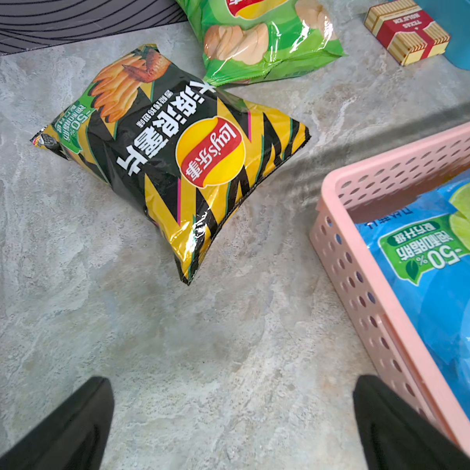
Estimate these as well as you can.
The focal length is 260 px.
[request] For the gripper to move toward the green bag @ 267,40, is the correct image-space direction up or down?
[A] up [B] down
[reply] [A]
[request] Which way should someone move the shallow pink perforated plastic basket @ 405,172 so it appears centred left-to-right in the photo, with the camera unchanged?
[A] right [B] left
[reply] [B]
[request] Which way, left or right, should the shallow pink perforated plastic basket @ 405,172 be dragged across the image to reach the black-and-yellow bag @ 181,145?
[A] left [B] right
[reply] [A]
[request] Determine whether the green bag @ 267,40 must be displaced right or left in the image frame to align with the gripper.
[A] left [B] right
[reply] [A]
[request] Picture the gripper moving 50cm forward the way it points: would its fingertips end up short of the green bag @ 267,40?
[A] Yes [B] No
[reply] [B]
[request] In the image, is the shallow pink perforated plastic basket @ 405,172 up or down from the green bag @ 267,40?
[A] up [B] down
[reply] [B]
[request] In the displayed image, does the black-and-yellow bag @ 181,145 lie down or up relative to the green bag @ 267,40?
[A] down [B] up
[reply] [A]
